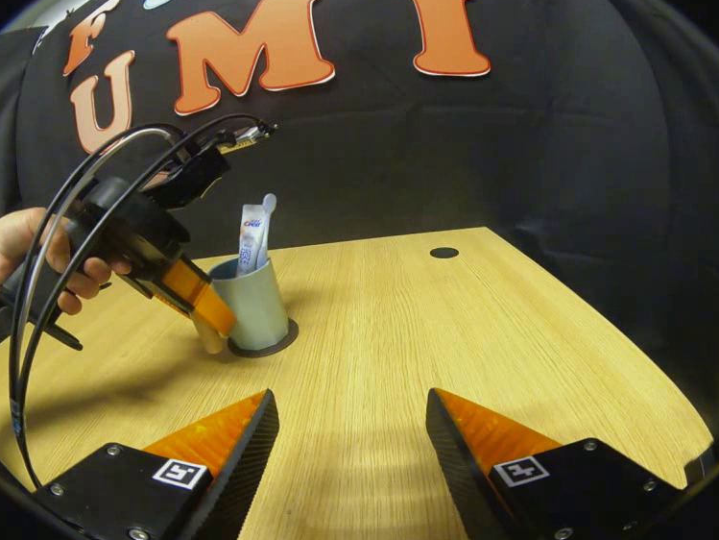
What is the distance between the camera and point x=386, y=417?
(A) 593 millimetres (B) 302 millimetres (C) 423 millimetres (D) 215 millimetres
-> D
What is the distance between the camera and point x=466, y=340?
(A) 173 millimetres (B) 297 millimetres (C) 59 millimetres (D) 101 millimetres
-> B
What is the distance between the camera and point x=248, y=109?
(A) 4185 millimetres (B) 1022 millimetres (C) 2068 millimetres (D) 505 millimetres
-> D
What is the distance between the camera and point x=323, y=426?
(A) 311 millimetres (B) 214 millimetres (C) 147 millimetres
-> B
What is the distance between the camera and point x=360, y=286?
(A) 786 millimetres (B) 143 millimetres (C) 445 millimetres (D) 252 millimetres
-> C
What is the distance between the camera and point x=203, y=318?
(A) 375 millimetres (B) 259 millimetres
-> B
